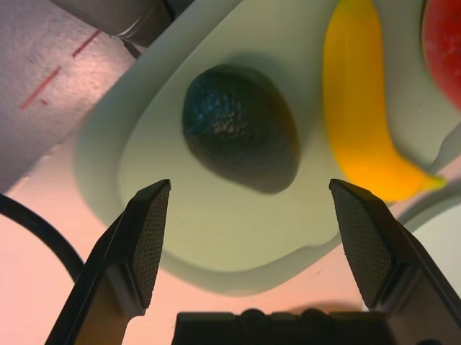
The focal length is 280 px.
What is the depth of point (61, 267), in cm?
22.0
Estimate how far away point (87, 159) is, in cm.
18.5
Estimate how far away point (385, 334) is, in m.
0.060
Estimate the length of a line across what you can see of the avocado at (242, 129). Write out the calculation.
True size ≈ 6.6 cm
Endpoints: (224, 178), (263, 75)
Apparent size = √((263 - 224)² + (178 - 75)²) = 110 px
